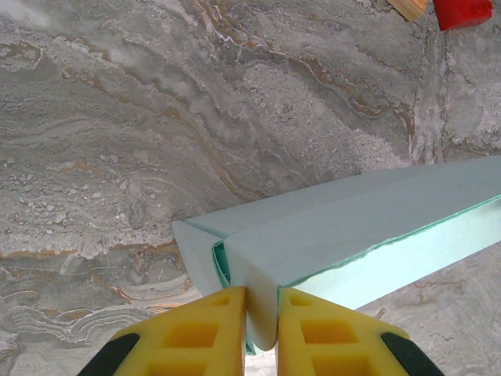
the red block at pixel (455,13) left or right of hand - right
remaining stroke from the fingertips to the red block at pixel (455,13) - 10.4 inches
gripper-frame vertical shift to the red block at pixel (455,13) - up: 3.8 inches
